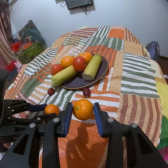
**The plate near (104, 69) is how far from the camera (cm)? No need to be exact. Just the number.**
24

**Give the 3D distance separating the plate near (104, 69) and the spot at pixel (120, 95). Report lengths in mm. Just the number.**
96

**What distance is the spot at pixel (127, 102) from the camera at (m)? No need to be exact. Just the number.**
0.16

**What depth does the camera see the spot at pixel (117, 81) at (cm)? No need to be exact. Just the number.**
22

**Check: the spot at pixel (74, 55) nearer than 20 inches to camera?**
Yes

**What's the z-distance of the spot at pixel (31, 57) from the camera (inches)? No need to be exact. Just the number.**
40

